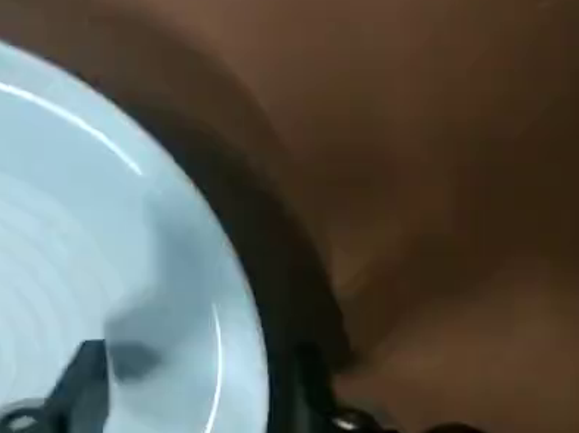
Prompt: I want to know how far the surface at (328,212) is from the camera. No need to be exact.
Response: About 152 millimeters.

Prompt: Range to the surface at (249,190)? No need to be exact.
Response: About 149 millimeters.

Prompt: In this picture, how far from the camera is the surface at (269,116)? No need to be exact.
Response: About 144 millimeters.

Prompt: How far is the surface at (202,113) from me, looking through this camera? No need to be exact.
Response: About 143 millimeters.

